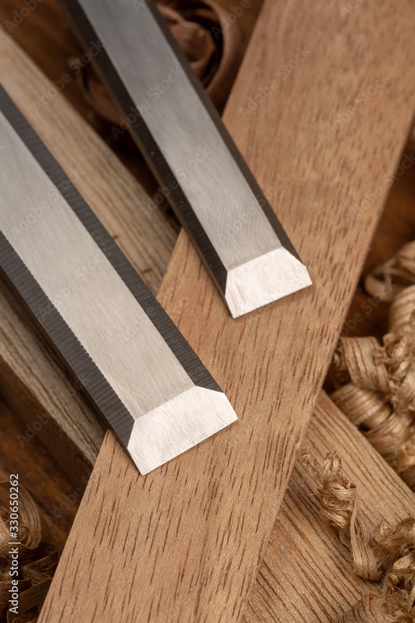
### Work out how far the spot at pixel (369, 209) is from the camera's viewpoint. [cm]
19.6 cm.

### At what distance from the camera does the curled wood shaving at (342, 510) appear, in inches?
6.7 in.

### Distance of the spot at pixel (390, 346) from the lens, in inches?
7.8 in.

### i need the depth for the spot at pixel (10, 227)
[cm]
17.3 cm.

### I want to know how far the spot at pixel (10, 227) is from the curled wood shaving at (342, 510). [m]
0.105 m.

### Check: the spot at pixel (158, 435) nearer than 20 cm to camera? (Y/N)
Y.

